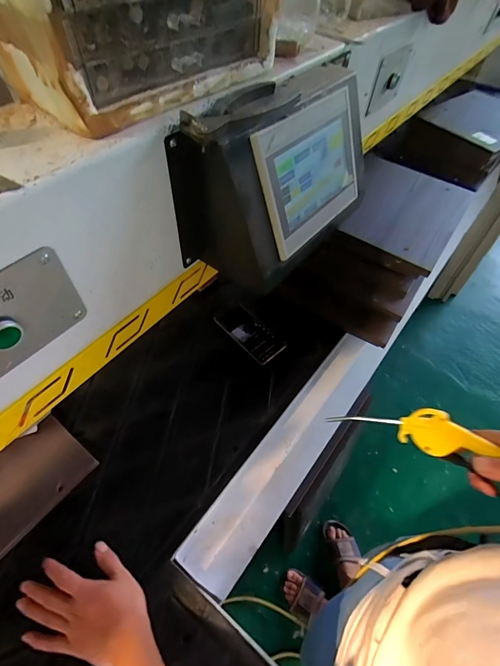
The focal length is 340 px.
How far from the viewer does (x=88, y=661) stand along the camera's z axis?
436 millimetres

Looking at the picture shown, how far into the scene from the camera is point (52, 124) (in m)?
0.32

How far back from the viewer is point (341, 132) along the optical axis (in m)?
0.46

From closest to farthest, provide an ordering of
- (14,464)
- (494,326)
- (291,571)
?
(14,464)
(291,571)
(494,326)

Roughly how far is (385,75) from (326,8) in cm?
19.6

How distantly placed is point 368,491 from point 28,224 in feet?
4.83

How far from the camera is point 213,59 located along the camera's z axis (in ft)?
1.23

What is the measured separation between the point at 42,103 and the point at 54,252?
145 mm

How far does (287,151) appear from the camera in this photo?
393 millimetres

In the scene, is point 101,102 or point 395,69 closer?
point 101,102

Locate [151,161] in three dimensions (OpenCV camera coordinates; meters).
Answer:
(-0.098, -0.171, 0.339)

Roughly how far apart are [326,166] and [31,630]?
749mm

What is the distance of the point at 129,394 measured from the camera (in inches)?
26.58

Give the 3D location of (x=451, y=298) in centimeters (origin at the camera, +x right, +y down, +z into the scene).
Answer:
(121.8, -21.0, 205.9)

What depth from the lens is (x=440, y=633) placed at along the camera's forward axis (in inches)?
11.72

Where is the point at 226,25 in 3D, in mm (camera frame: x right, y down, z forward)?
(-24, -321, 355)

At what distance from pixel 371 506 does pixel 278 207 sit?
1.34 metres

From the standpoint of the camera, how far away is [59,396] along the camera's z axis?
40.9cm

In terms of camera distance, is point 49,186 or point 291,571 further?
point 291,571

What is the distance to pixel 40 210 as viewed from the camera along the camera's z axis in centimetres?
27.8

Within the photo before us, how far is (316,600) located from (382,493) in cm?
46.3

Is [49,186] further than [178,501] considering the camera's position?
No

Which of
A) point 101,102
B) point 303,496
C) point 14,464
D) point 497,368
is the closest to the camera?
point 101,102
